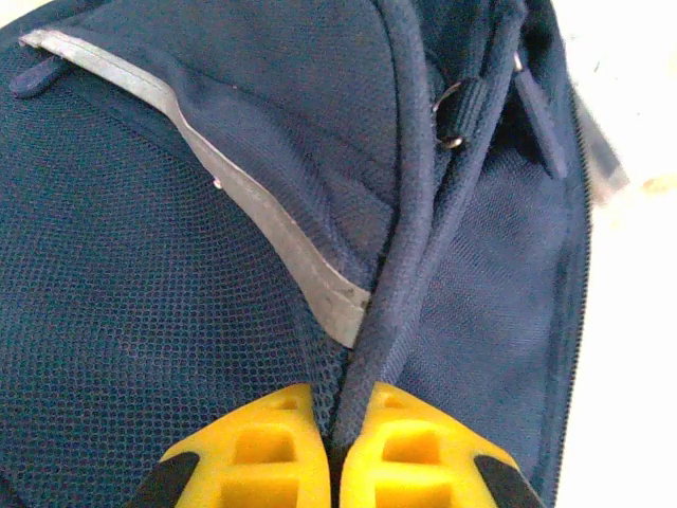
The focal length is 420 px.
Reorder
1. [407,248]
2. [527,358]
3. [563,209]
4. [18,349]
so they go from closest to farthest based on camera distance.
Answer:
1. [407,248]
2. [18,349]
3. [527,358]
4. [563,209]

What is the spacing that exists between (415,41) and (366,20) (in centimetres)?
1.3

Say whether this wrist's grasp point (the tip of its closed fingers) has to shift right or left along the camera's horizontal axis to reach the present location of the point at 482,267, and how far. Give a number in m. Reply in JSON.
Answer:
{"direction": "right", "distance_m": 0.057}

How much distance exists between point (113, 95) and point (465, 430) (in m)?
0.19

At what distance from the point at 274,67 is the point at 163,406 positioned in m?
0.10

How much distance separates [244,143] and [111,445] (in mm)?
95

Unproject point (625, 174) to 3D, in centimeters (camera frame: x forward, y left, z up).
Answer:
(19.6, -14.0, 4.0)

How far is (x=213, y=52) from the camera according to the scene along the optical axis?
0.14m

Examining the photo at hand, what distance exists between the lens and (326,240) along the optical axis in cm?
8.6

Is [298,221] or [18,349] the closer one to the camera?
[298,221]

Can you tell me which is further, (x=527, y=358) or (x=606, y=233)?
(x=606, y=233)

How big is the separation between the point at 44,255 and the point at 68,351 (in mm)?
40

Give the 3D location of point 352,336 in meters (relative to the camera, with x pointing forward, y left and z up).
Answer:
(0.078, -0.004, -0.015)

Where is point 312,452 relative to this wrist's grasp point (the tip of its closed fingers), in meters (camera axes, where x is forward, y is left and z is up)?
(-0.030, 0.004, 0.004)

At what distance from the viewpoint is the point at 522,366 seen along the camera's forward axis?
15.0 cm

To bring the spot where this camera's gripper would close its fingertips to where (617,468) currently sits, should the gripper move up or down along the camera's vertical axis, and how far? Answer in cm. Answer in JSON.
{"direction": "down", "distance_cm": 4.6}

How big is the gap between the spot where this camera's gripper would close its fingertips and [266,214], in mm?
49

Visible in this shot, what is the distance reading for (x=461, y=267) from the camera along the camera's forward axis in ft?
0.51

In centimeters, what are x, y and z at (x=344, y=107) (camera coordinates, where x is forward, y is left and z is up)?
(9.5, -0.3, 3.4)

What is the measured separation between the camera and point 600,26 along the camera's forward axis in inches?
9.06

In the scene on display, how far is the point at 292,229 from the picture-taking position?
9.5 cm

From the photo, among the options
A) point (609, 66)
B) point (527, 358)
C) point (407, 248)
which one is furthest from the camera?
point (609, 66)

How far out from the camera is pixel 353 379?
0.07 m

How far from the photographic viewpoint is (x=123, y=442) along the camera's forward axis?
0.12 m

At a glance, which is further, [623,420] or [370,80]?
[623,420]

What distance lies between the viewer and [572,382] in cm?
15.5

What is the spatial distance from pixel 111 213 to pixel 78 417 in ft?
0.25
